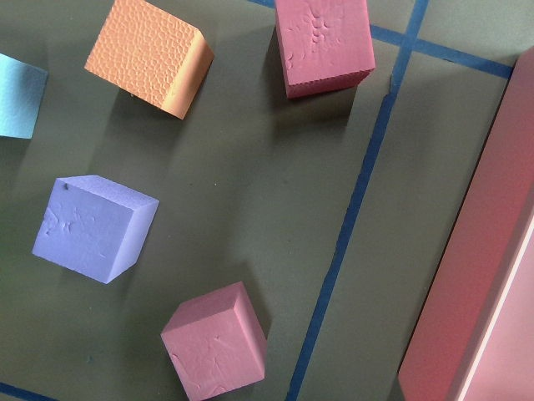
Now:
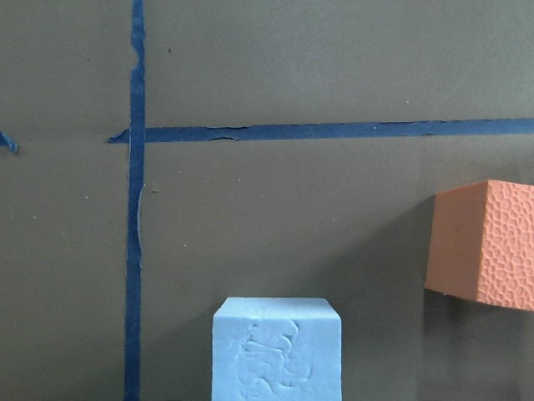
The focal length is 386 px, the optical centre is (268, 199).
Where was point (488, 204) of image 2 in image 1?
[113, 6]
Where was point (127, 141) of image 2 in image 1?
out of view
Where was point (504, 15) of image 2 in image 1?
out of view
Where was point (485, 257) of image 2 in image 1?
[98, 41]
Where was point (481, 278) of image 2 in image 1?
[91, 54]
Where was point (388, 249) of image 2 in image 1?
hidden
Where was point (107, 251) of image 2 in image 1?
out of view
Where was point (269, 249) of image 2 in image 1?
[20, 25]
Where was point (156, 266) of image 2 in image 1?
out of view
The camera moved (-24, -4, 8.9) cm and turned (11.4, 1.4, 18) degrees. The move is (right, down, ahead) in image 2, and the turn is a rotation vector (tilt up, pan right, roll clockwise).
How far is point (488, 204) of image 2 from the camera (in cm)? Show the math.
Match in image 1: (113, 6)
Lens distortion: small
Corrected for the turn = (113, 6) rotated by (-11.4, -1.4, -18) degrees = (74, 146)
Shift in x = 74 - 488 = -414 px
Pixels from centre = 74 - 268 = -194 px
Depth = (focal length * move right - pixels from centre * move ahead) / shift = (386 * (-24) - (-194) * 8.9) / (-414) = (-9264 - (-1726.6)) / (-414) = -7537.4 / (-414) = 18.2 cm
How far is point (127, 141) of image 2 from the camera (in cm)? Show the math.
Match in image 1: out of view, so can't triangulate
Estimated depth ~ 24.9 cm
